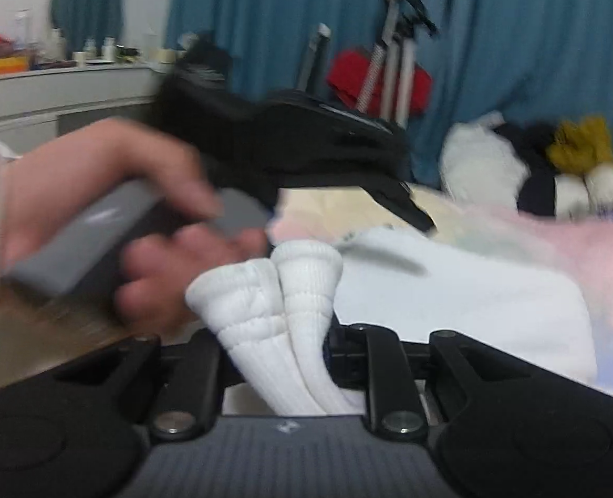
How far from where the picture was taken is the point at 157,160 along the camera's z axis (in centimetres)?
17.4

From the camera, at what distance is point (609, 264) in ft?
1.27

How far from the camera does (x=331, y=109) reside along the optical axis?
0.20 metres

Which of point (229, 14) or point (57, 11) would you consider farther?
point (229, 14)

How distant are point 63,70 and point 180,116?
1.31m

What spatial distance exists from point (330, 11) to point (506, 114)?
0.88 metres

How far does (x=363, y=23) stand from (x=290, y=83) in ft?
1.48

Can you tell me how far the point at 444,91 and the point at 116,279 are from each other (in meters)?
1.54

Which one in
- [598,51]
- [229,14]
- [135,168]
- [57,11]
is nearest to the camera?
[135,168]

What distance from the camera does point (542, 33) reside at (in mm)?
1111

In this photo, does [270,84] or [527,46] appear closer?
[527,46]

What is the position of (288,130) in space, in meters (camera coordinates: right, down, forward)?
(-0.010, -0.065, 0.209)

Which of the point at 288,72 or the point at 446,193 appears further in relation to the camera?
the point at 288,72

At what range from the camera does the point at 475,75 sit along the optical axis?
51.84 inches

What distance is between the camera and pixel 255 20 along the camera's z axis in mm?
1682

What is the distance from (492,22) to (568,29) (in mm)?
311

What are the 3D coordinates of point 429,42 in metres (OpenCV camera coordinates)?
(0.505, -0.818, 1.358)

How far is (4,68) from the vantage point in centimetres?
92.7

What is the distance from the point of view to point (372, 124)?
8.12 inches

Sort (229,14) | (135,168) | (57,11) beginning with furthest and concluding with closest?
(229,14) > (57,11) > (135,168)

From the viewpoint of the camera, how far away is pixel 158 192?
179 millimetres

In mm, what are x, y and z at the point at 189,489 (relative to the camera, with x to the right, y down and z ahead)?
(-16, 34, 45)

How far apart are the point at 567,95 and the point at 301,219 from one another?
1.31 meters
